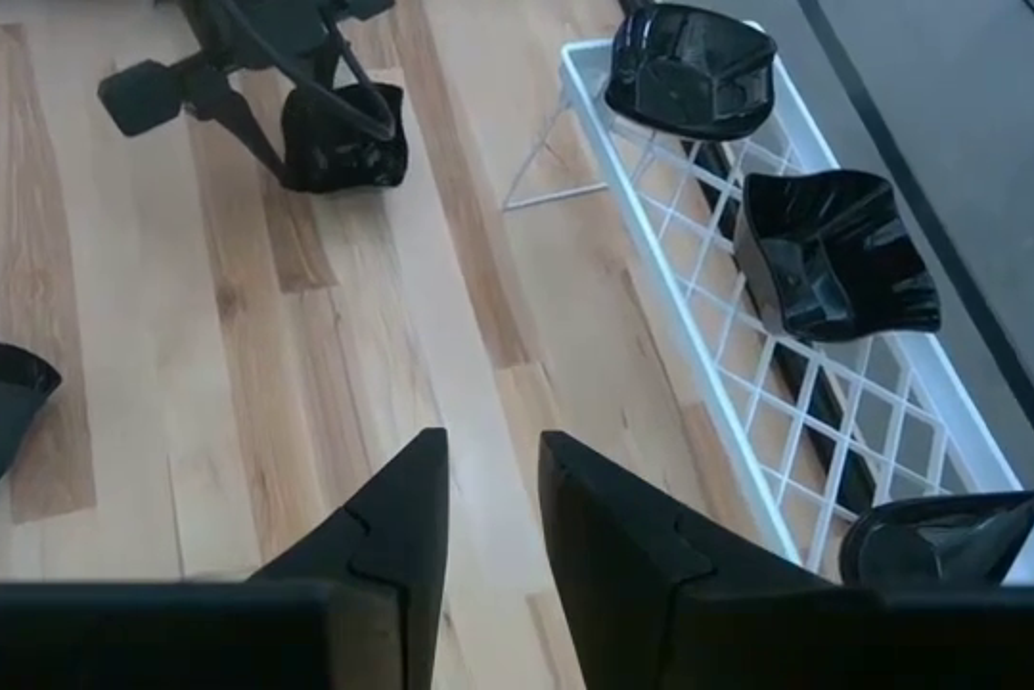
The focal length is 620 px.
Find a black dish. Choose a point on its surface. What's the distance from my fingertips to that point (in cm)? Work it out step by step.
Where the fingertips would meet: at (492, 454), depth ≈ 10.9 cm
Black dish: at (692, 85), depth ≈ 32.1 cm
Ahead = object depth − fingertip depth = 32.1 − 10.9 = 21.2 cm
Right of the fingertips ≈ 12.4 cm
Down from the fingertips ≈ -15.5 cm
Straight-line distance = √(ahead² + right² + down²) = √(21.2² + 12.4² + (-15.5)²) = 29.0 cm
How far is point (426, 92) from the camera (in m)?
0.503
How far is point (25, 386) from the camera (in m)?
0.355
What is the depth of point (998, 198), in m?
1.751
